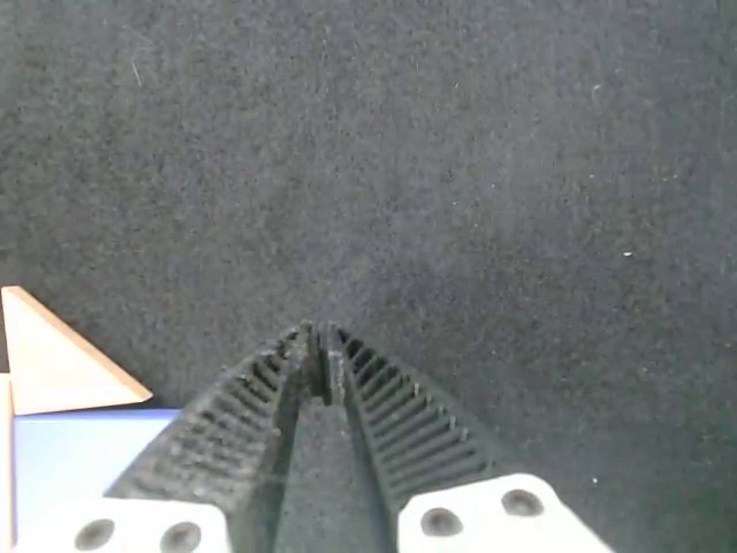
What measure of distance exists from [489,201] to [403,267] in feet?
0.099

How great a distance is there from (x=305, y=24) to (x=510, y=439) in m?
0.129

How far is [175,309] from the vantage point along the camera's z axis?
149mm

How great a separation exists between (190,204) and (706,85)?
0.479 ft

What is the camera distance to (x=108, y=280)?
0.149 m

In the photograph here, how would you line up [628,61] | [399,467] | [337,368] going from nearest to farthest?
[399,467]
[337,368]
[628,61]

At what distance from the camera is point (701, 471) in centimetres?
14.4

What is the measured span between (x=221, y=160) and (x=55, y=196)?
49 mm

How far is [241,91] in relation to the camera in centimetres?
14.7

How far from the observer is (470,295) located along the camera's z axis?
14.6 centimetres

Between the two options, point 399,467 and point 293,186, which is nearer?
point 399,467

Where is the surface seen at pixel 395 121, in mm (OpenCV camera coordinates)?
(9, -41, 146)

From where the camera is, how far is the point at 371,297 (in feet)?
0.481

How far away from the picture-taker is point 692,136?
0.143 meters

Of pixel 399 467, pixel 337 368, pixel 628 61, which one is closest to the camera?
pixel 399 467

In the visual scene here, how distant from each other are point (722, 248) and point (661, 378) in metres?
0.039

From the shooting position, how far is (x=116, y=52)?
0.148m

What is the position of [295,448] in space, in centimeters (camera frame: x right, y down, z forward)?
(-1.9, 5.1, 14.8)

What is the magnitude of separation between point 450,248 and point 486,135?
0.107 ft

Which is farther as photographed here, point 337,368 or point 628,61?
point 628,61

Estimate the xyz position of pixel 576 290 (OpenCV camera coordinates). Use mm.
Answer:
(59, 6, 145)

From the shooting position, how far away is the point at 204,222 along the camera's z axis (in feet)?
0.486

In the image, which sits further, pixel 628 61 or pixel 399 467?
pixel 628 61
